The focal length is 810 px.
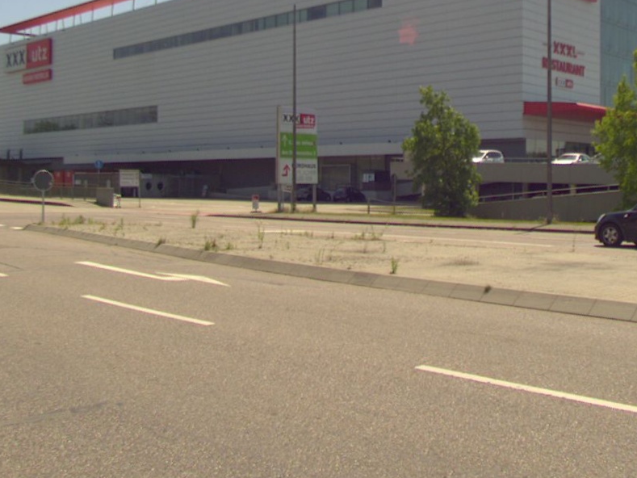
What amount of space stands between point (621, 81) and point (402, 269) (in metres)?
24.5

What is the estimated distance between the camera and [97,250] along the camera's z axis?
18.5m

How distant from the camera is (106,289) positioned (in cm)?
1137

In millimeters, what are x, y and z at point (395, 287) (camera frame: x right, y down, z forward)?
(1054, 629, 10936)

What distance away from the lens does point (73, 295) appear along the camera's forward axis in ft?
35.5

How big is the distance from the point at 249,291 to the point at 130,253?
7257mm

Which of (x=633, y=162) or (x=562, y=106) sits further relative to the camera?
(x=562, y=106)

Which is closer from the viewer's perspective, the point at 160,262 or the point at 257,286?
the point at 257,286

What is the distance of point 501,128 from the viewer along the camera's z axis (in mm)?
75132

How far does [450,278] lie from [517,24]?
6796 centimetres

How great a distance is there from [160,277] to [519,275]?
561 cm

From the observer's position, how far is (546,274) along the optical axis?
11.1m

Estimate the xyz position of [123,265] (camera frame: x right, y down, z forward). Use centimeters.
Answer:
(-349, 44, 1496)

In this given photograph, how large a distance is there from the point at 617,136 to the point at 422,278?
25723 mm

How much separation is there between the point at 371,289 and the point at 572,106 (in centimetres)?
6375

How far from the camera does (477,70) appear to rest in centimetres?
7675

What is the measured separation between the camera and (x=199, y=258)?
612 inches

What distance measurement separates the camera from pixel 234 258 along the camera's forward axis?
14.5m

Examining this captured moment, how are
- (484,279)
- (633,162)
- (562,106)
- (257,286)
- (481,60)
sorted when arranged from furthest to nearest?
1. (481,60)
2. (562,106)
3. (633,162)
4. (257,286)
5. (484,279)

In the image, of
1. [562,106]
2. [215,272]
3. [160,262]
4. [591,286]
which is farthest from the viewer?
[562,106]

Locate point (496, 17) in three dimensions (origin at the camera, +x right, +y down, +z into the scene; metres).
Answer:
(17.13, -20.65, 74.86)

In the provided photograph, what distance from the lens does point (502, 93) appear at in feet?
246

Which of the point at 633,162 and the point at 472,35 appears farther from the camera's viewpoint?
the point at 472,35
